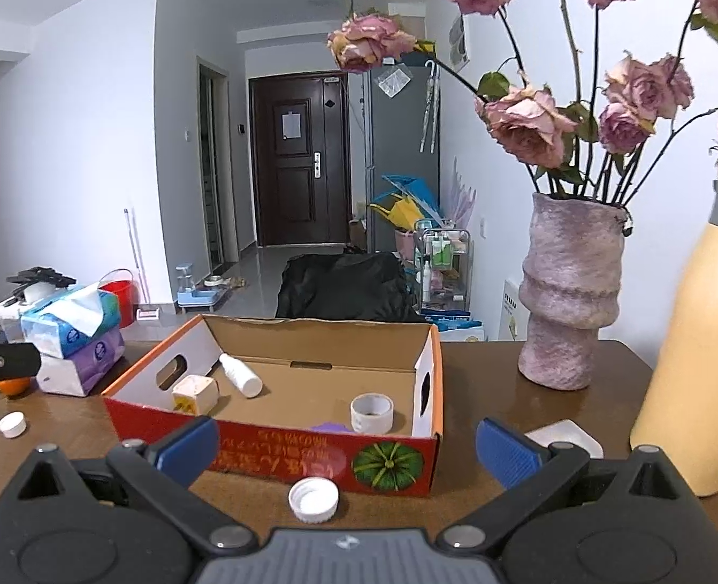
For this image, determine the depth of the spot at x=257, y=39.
389.8 cm.
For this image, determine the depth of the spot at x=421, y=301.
211.0 cm.
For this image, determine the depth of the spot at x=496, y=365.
54.5 cm.
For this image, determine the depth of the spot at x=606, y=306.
41.7 cm.
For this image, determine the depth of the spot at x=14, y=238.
257.6 cm.
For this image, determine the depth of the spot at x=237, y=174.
425.6 cm.
